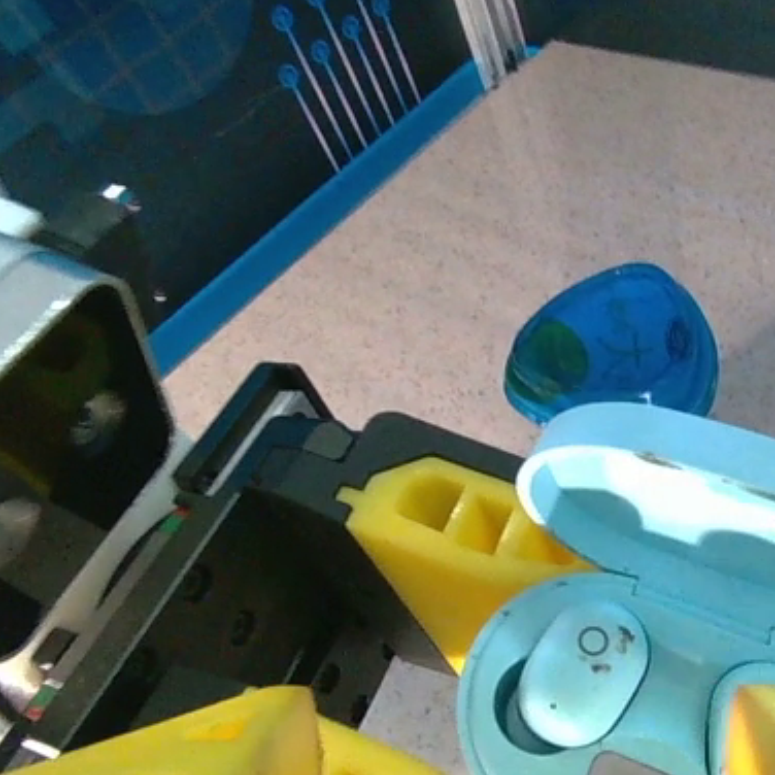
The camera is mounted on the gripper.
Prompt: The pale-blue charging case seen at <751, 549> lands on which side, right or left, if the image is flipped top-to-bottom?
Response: right

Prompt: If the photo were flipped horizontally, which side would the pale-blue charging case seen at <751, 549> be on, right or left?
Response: left

